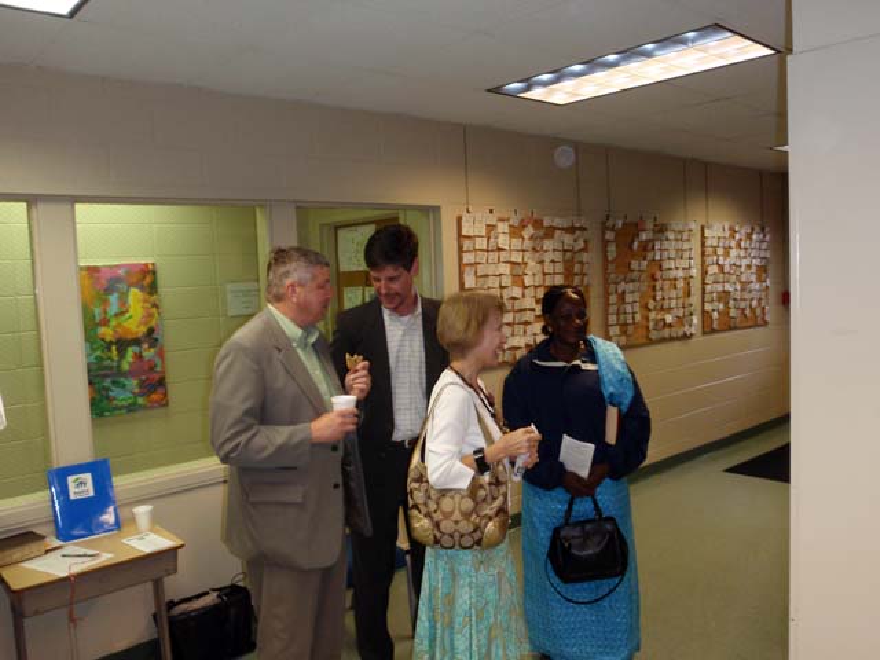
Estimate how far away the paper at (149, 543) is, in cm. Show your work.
Edge pixels: (122, 540), (175, 545)
Physical span ~ 21.6 cm
Span in pixels = sqrt((175 - 122)**2 + (545 - 540)**2) = 53 px
Focal length ~ 710 px
Depth = focal length * physical span / span in pixels = 710 * 21.6 / 53 = 289.4 cm
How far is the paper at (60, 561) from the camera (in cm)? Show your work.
Edge pixels: (20, 565), (112, 555)
Physical span ~ 35.8 cm
Span in pixels = sqrt((112 - 20)**2 + (565 - 555)**2) = 93 px
Depth = focal length * physical span / span in pixels = 710 * 35.8 / 93 = 273.3 cm
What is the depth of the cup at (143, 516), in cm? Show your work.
Edge pixels: (142, 504), (142, 532)
Physical span ~ 12.1 cm
Span in pixels = 532 - 504 = 28 px
Depth = focal length * physical span / span in pixels = 710 * 12.1 / 28 = 306.8 cm
